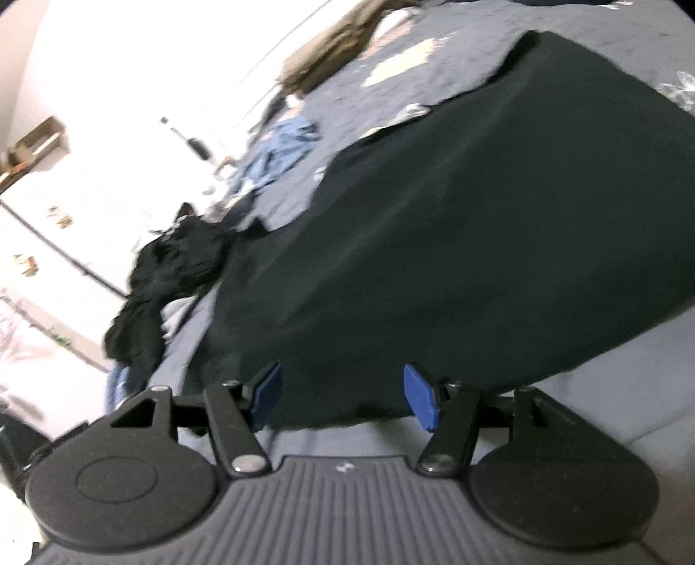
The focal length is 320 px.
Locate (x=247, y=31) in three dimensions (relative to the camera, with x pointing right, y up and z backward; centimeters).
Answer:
(-50.8, 136.5, -123.9)

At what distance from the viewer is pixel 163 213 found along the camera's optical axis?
2264 mm

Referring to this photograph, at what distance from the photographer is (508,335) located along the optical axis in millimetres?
150

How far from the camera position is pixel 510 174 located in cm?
18.9

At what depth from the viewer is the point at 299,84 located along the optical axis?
120.5 cm

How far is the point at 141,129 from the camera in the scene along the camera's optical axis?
170.1 cm

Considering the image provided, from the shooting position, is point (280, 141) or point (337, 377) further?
point (280, 141)

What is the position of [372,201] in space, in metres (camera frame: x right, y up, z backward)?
(0.026, 0.081, -0.285)

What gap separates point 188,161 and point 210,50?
814 mm

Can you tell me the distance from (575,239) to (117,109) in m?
2.524

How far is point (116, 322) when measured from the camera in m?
0.613

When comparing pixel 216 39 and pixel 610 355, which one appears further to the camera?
pixel 216 39

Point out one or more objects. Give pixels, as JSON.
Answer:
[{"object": "black garment", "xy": [477, 208]}]

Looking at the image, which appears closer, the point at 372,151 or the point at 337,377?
the point at 337,377

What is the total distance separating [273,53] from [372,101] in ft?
4.055

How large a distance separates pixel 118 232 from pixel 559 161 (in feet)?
8.550

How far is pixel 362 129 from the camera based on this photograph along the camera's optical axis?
49.0 cm

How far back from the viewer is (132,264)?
6.552ft
